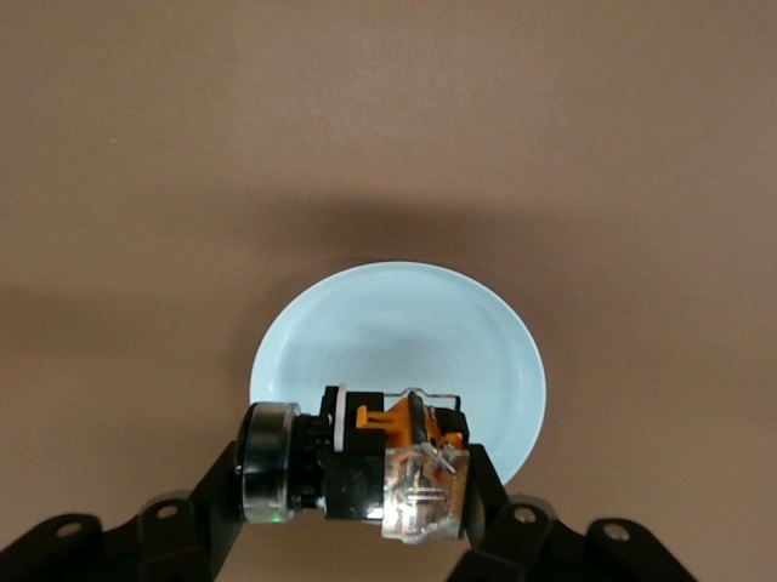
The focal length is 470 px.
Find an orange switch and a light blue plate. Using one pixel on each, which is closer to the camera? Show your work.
Orange switch: pixel (370, 464), depth ≈ 12.9 cm
Light blue plate: pixel (401, 351), depth ≈ 29.9 cm
Compare the depths: 12.9 < 29.9
Closer: orange switch
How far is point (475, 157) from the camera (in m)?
0.27
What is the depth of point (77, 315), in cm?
29.4
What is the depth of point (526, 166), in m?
0.27
